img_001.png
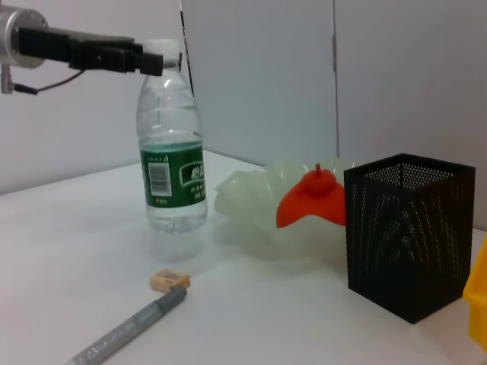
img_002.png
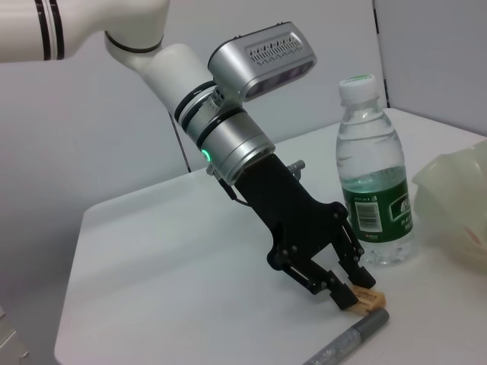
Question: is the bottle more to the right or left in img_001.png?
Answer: left

